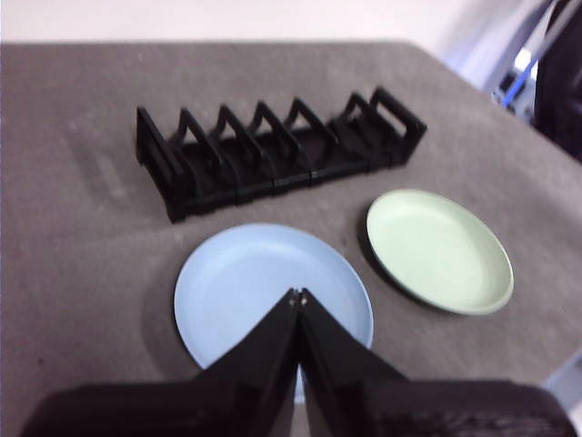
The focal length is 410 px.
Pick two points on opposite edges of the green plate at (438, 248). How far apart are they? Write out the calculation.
Real size ≈ 20.2 cm
Edges: (368, 210), (510, 295)
Size in the image = √((510 - 368)² + (295 - 210)²) = 165 px
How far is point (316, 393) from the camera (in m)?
0.093
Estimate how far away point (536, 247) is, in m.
0.628
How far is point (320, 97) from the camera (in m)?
0.764
